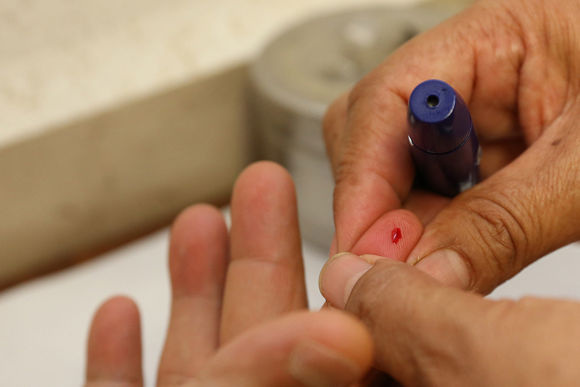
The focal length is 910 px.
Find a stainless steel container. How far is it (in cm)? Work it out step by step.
Location: (312, 91)
Endpoints: (303, 236), (361, 9)
Size in pixels = √((361 - 303)² + (236 - 9)²) = 234 px
Real size ≈ 8.9 cm
Distance = focal length × real size / size in pixels = 910 × 8.9 / 234 = 34.6 cm
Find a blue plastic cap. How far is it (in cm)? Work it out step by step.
Location: (437, 117)
Endpoints: (427, 81), (447, 152)
Size in pixels = √((447 - 427)² + (152 - 81)²) = 74 px
Real size ≈ 1.8 cm
Distance = focal length × real size / size in pixels = 910 × 1.8 / 74 = 22.1 cm
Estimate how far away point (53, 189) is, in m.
0.365
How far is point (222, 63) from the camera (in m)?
0.376
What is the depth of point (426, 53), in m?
0.252
